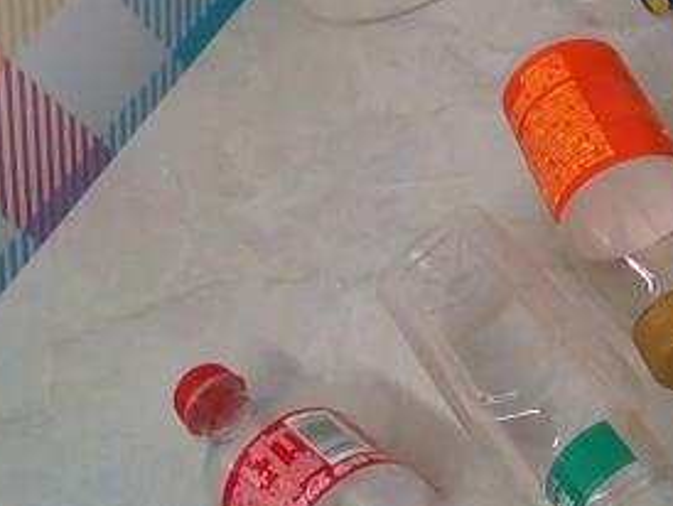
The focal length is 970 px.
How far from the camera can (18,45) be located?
697 millimetres

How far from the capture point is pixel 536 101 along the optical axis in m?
0.389

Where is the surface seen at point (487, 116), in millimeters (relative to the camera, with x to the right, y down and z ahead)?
(79, -71, 495)

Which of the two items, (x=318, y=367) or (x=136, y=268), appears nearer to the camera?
(x=318, y=367)

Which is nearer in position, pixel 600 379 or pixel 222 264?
pixel 600 379

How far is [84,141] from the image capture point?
2.452 ft

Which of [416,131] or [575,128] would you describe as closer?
[575,128]

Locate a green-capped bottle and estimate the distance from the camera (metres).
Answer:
[548, 411], 0.331 metres

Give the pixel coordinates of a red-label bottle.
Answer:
[315, 497]

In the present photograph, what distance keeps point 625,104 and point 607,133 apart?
0.019m

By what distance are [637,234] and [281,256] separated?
215 mm

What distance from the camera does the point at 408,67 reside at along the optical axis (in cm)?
55.8

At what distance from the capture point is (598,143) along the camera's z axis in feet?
1.172

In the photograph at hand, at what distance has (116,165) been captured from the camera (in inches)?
26.95

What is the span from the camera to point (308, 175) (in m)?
0.553

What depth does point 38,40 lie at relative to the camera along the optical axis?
2.311 ft

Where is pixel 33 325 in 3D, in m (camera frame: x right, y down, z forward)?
(-0.185, 0.044, 0.627)

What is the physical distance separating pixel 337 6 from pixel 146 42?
0.208m

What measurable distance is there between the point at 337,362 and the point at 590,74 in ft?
0.582
